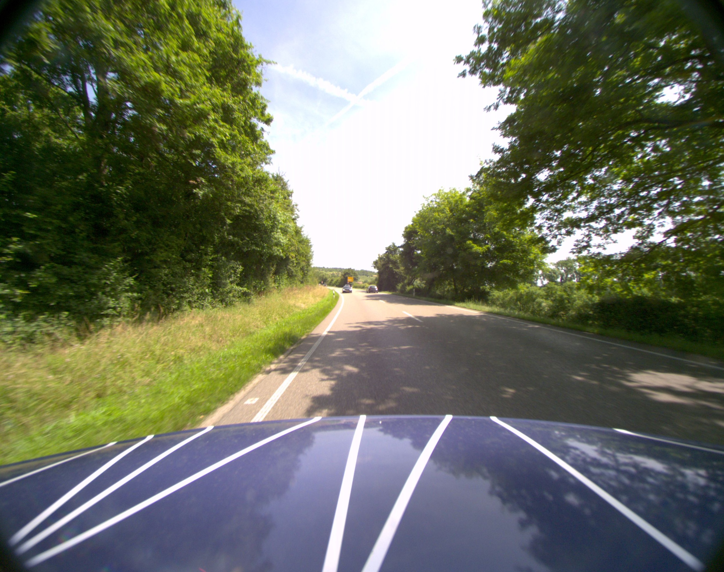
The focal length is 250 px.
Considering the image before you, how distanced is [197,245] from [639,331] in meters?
16.5

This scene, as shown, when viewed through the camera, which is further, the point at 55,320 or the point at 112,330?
the point at 112,330

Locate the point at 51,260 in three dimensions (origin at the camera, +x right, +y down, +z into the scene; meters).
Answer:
(-6.51, -0.59, 5.30)

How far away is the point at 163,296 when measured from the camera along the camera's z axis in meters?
8.62

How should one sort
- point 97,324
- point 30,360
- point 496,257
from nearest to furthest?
point 30,360, point 97,324, point 496,257

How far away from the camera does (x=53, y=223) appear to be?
5713 mm

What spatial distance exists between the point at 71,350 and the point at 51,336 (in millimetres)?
444

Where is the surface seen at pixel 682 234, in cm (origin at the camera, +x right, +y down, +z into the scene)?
(1030, -174, 820)

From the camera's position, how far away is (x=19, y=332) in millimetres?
4815

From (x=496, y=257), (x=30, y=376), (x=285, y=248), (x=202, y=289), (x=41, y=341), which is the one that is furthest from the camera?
(x=496, y=257)

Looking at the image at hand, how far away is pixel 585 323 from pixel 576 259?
2828 mm

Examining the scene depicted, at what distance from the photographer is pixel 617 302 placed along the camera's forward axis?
31.6 ft

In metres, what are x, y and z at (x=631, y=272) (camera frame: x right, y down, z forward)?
(10.73, -0.67, 10.16)

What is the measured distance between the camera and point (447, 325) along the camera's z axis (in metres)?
9.99

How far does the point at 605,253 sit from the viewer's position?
32.2ft

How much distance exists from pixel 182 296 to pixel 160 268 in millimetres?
1213

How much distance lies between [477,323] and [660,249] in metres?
6.60

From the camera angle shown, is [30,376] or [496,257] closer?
[30,376]

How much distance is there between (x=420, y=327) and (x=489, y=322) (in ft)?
11.0

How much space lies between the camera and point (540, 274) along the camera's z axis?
1736 cm

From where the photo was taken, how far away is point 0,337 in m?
4.58

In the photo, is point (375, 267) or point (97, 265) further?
point (375, 267)

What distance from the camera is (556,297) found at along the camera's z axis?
38162 mm
